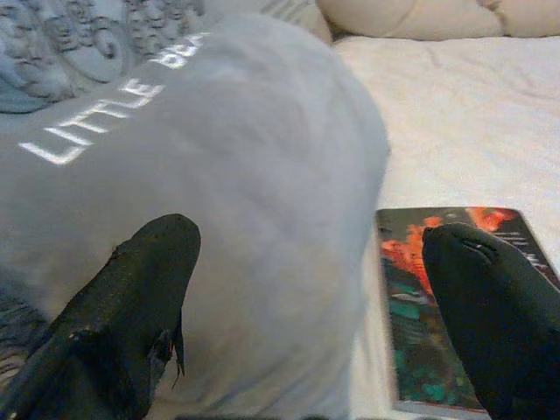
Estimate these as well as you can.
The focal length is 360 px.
From the viewpoint of this photo, the surface at (238, 365) is 17.8 cm away.
Looking through the camera, the surface at (80, 213) is about 15.4 cm away.
The camera sees the surface at (349, 80) at a depth of 33.0 cm.
The surface at (387, 372) lies at roughly 26.9 cm from the camera.
Seen from the camera, the surface at (518, 211) lies at a depth of 39.7 cm.
The surface at (360, 161) appears at a camera distance of 26.6 cm.
The vector from the surface at (387, 372) to the surface at (297, 225) has a length of 15.6 cm.
